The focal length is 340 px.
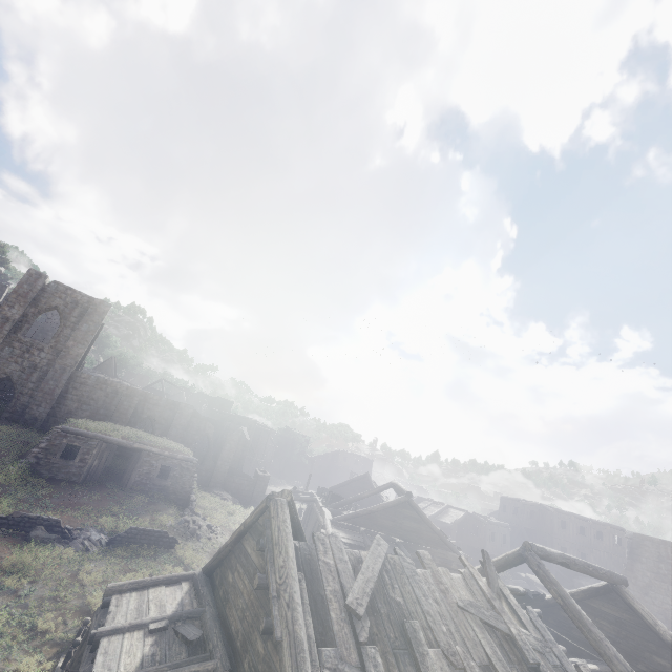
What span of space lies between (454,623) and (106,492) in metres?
20.7

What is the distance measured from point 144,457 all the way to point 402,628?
20.9 metres

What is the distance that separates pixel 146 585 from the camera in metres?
9.73

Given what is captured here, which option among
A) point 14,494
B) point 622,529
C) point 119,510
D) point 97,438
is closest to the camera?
point 14,494

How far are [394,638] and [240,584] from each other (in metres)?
3.61

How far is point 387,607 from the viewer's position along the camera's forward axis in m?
6.97

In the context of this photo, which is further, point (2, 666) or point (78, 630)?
point (78, 630)

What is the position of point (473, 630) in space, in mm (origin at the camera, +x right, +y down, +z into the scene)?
(3016, 6482, 7395)

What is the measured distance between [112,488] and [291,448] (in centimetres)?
5631

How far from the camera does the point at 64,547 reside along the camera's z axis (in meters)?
14.6

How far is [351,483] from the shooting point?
34219 millimetres

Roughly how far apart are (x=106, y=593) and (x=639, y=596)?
117 feet

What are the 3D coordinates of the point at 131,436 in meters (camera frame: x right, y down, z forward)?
(-13.86, 6.80, 22.80)

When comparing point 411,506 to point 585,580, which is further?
point 585,580

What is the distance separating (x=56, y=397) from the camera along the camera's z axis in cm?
2602

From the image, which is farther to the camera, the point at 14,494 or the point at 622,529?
the point at 622,529

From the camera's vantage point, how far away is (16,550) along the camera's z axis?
1287cm

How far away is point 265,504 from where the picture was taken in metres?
8.04

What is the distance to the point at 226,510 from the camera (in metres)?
26.0

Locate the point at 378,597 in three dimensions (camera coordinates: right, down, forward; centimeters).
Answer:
(89, 551, 707)

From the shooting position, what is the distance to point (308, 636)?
569 cm

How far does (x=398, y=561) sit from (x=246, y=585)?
11.9ft

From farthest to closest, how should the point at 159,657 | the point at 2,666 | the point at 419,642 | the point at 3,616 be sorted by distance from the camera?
the point at 3,616, the point at 2,666, the point at 159,657, the point at 419,642
